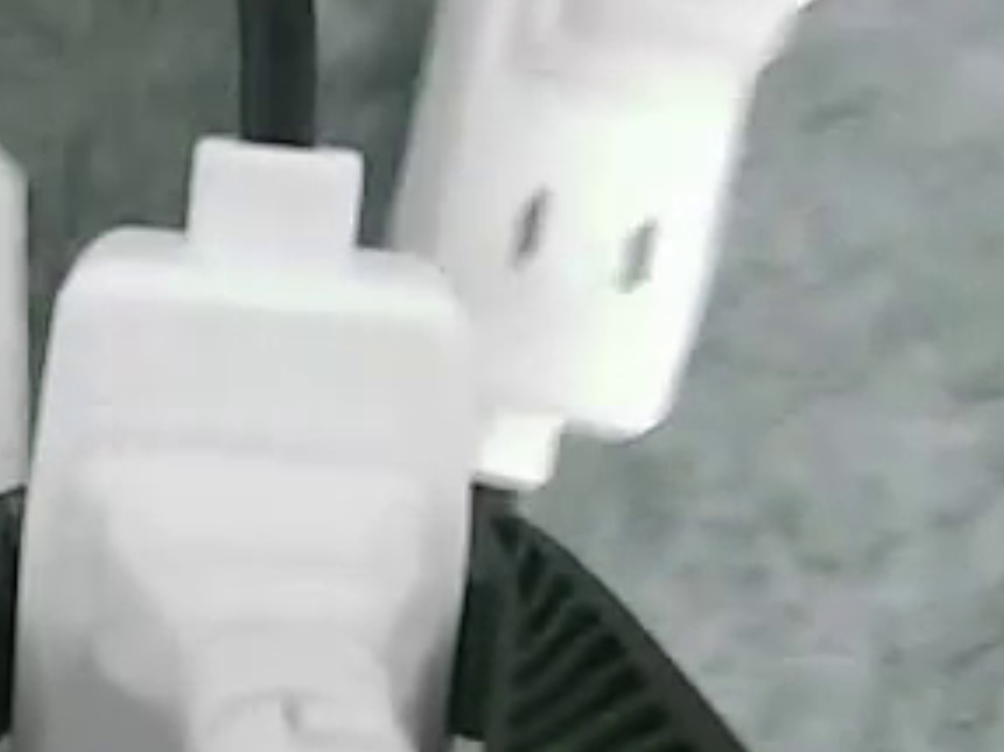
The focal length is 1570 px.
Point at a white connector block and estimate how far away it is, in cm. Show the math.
Location: (253, 452)
Endpoints: (27, 537), (462, 574)
Size in the image = √((462 - 27)² + (574 - 537)²) = 437 px
Physical size ≈ 3.2 cm
Depth = focal length × physical size / size in the image = 1570 × 3.2 / 437 = 11.5 cm
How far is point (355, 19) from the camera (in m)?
0.176
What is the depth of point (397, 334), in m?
0.115
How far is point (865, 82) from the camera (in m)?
0.190
